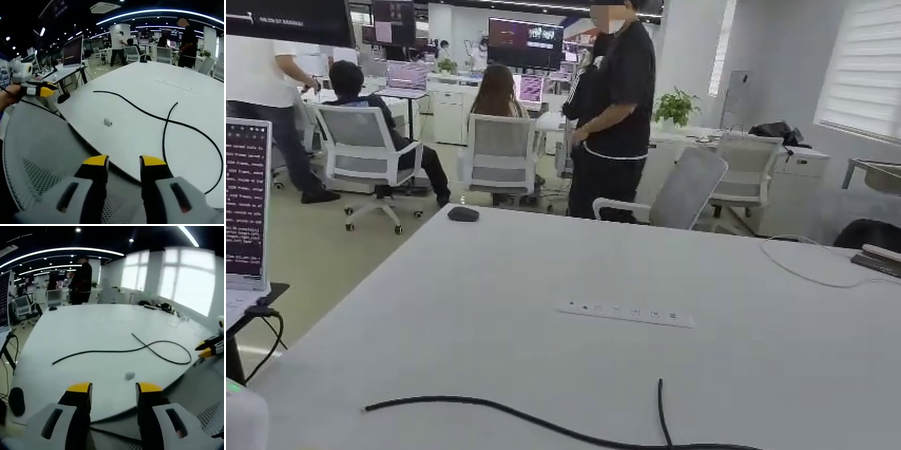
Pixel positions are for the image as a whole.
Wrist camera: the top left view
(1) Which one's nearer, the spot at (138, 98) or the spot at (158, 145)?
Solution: spot at (158, 145)
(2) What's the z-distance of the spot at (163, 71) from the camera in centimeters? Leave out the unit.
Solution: 73.4
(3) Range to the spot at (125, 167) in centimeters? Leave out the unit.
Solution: 23.4
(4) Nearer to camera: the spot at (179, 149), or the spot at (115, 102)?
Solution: spot at (179, 149)
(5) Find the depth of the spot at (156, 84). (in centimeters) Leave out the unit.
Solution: 55.8
